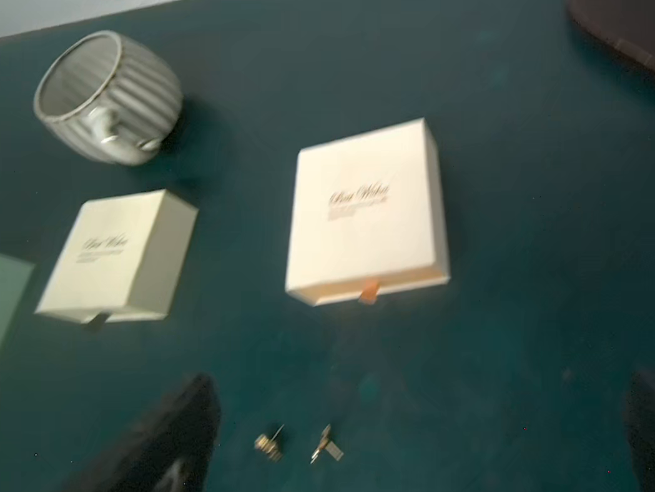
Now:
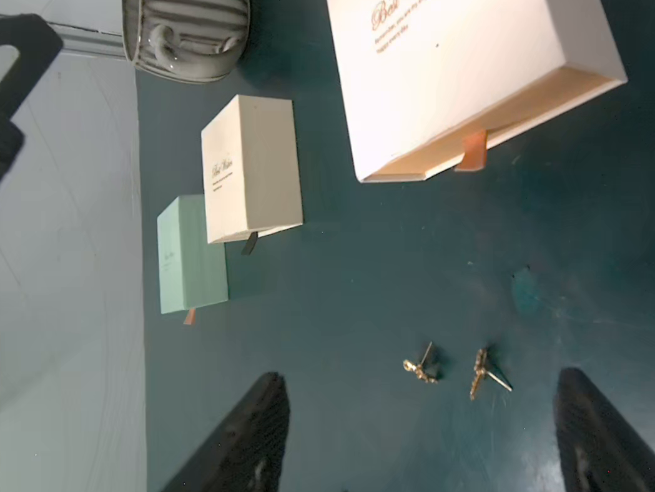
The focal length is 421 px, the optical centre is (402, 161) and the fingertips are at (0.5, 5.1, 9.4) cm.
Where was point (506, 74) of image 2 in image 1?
[402, 258]
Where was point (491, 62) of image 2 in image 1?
[395, 249]
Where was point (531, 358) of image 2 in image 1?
[360, 434]
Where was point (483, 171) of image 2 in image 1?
[370, 306]
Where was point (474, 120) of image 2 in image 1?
[376, 275]
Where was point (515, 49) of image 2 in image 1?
[410, 247]
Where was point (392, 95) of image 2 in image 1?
[329, 246]
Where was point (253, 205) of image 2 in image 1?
[136, 287]
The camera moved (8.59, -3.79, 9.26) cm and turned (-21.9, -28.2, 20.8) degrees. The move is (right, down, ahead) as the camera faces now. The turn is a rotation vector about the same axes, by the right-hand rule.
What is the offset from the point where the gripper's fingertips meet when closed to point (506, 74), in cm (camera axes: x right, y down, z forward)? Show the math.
In image 1: (402, 258)
Lens distortion: small
With the camera's turn undone = (402, 258) rotated by (21.9, 28.2, -20.8) degrees = (634, 48)
Disparity in x = 634 − 506 = 128 px
Pixels from centre = 634 − 402 = 232 px
Depth = (focal length × move right − pixels from centre × move ahead) ÷ disparity = (421 × 8.59 − 232 × 9.26) ÷ 128 = (3616.39 − 2148.32) ÷ 128 = 1468.07 ÷ 128 = 11.5 cm
Right of the camera ≈ 2.8 cm
Down from the camera ≈ -2.2 cm
From the fingertips = (right, down, depth) − fingertips = (2.8, -2.2, 11.5) − (0.5, 5.1, 9.4) = (2.3, -7.3, 2.1) cm
Would closing now pinch that exact spot? no
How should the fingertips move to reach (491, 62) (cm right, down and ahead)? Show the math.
In image 1: (395, 249)
Lens distortion: small
With the camera's turn undone = (395, 249) rotated by (21.9, 28.2, -20.8) degrees = (622, 41)
Disparity in x = 622 − 491 = 131 px
Pixels from centre = 622 − 402 = 220 px
Depth = (focal length × move right − pixels from centre × move ahead) ÷ disparity = (421 × 8.59 − 220 × 9.26) ÷ 131 = (3616.39 − 2037.2) ÷ 131 = 1579.19 ÷ 131 = 12.1 cm
Right of the camera ≈ 2.6 cm
Down from the camera ≈ -2.7 cm
From the fingertips = (right, down, depth) − fingertips = (2.6, -2.7, 12.1) − (0.5, 5.1, 9.4) = (2.1, -7.8, 2.7) cm
Would closing now pinch that exact spot? no
